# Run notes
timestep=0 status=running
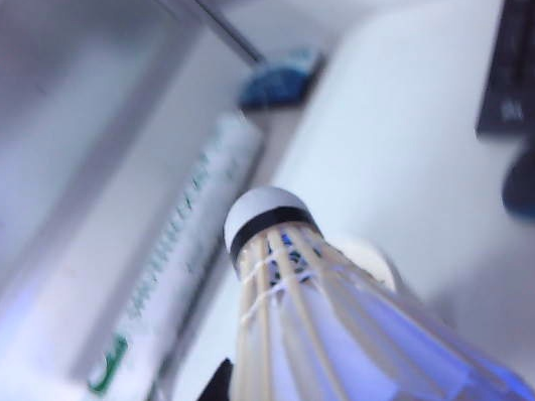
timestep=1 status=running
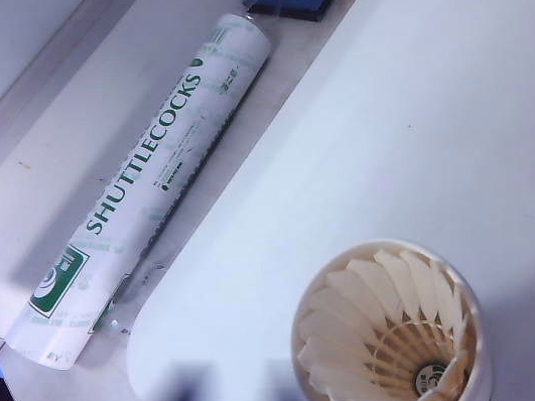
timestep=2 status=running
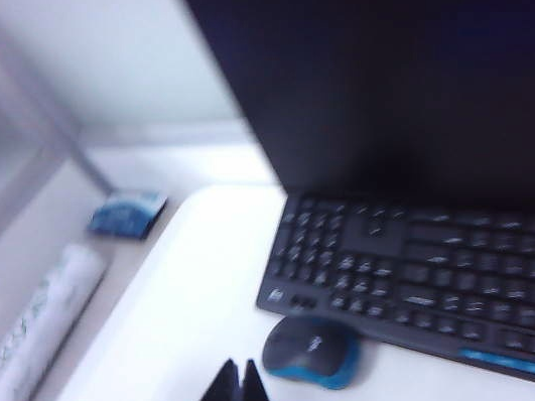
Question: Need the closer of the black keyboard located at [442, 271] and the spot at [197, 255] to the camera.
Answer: Pretty sure it's the black keyboard located at [442, 271].

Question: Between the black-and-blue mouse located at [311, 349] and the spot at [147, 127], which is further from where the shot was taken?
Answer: I think the spot at [147, 127].

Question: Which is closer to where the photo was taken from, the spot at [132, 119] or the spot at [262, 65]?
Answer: The closer one is the spot at [262, 65].

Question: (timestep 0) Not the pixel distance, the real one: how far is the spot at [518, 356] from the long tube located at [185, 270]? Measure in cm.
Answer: About 36 centimetres apart.

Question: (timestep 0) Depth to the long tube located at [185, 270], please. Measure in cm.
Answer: Approximately 53 centimetres.

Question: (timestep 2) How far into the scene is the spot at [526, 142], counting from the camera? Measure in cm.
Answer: Looks like 31 centimetres.

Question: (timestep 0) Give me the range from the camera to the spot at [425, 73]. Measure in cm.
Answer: I'd say 41 centimetres.

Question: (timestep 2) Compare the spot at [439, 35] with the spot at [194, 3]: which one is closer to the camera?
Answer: The spot at [439, 35] is nearer the lens.

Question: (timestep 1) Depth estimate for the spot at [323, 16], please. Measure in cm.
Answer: That's 52 centimetres.

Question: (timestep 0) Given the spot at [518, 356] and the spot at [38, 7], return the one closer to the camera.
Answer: Looks like the spot at [518, 356].

